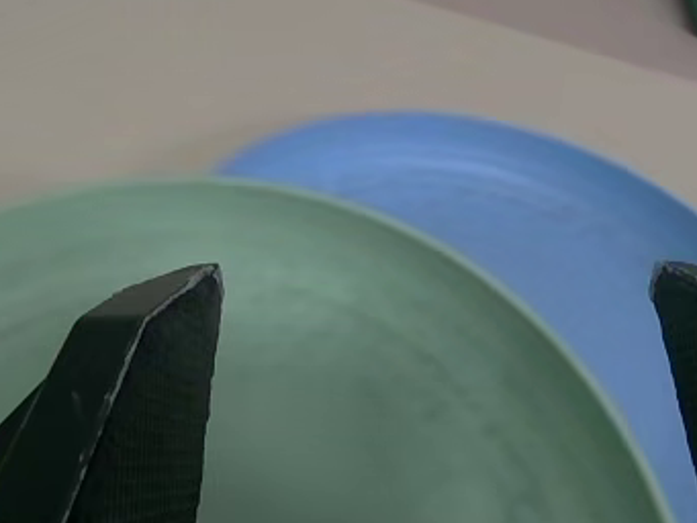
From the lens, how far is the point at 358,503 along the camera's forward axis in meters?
0.164

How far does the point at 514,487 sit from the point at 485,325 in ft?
0.117

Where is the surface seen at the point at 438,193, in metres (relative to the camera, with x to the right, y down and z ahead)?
(0.032, -0.024, 0.283)

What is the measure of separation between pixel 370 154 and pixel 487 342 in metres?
0.124

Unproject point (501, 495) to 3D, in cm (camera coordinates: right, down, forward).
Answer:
(2.9, 4.4, 15.4)

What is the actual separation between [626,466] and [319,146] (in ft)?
0.537

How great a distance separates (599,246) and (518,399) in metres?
0.130

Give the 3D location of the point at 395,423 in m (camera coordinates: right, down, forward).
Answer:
(0.010, 0.034, 0.173)

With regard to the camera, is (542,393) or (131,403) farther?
(542,393)

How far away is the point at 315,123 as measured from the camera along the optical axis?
27.7cm

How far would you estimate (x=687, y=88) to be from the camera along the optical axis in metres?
0.418

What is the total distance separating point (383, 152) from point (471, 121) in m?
0.037

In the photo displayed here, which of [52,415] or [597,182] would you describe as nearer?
[52,415]

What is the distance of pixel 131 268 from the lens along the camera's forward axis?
197mm

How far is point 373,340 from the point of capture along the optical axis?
0.185 m

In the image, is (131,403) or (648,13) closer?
(131,403)

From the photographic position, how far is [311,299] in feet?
0.635

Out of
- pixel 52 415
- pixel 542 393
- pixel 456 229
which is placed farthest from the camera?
pixel 456 229

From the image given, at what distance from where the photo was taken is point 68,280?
0.195 metres

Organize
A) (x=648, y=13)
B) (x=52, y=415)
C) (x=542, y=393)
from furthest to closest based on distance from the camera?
(x=648, y=13)
(x=542, y=393)
(x=52, y=415)

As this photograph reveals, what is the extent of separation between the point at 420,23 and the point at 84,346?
0.372 meters

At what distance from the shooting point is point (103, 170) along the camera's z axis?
11.08 inches

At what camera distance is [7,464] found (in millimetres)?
65
